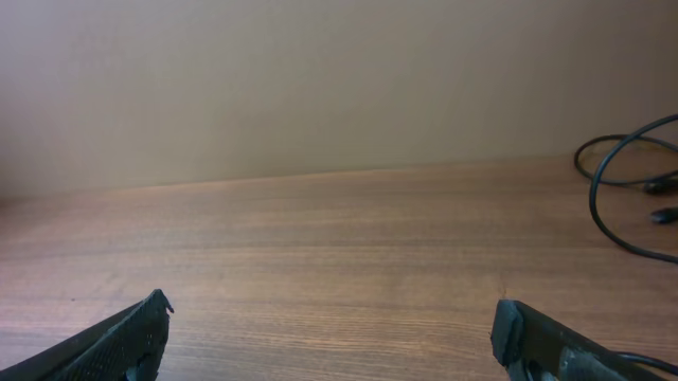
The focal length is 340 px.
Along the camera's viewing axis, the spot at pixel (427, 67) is 538 millimeters out.
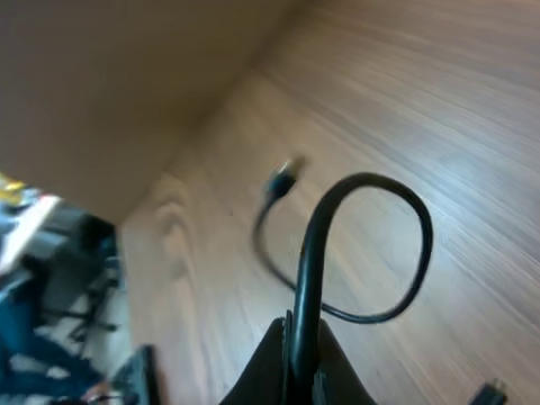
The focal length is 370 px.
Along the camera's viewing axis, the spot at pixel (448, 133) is 398 millimeters out.
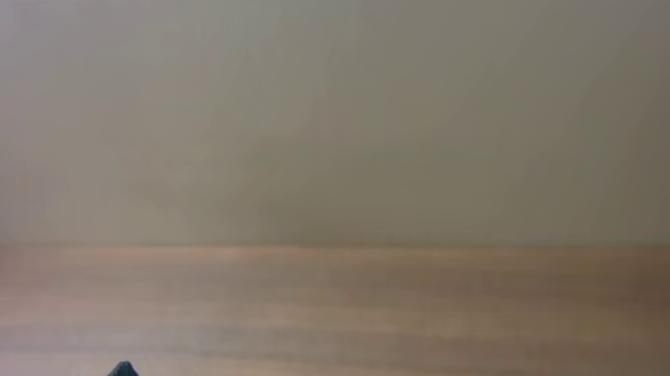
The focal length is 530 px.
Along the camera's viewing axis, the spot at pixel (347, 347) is 482 millimeters out.
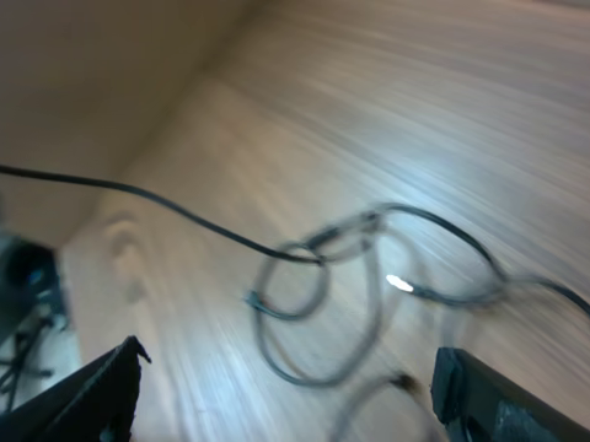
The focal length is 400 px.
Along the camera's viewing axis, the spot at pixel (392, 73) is 506 millimeters out.
